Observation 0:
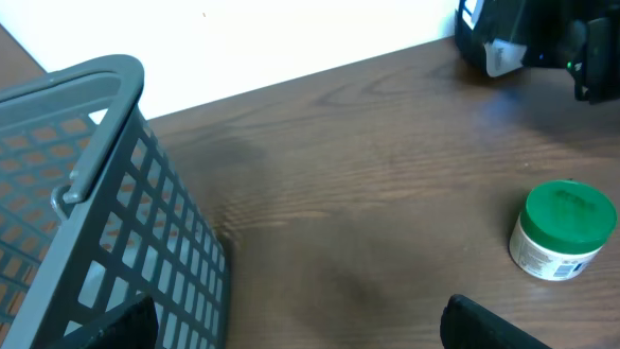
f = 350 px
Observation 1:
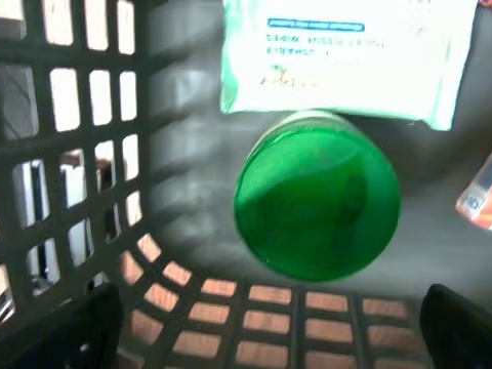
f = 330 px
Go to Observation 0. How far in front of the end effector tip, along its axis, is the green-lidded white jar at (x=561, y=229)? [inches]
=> Roughly 7.0 inches.
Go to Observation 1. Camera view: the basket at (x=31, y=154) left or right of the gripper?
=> Left.
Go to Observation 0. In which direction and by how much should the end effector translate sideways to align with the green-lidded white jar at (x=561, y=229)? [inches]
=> Right: 9.0 inches.
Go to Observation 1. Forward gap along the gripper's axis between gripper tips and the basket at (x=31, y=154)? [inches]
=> Roughly 1.9 inches.
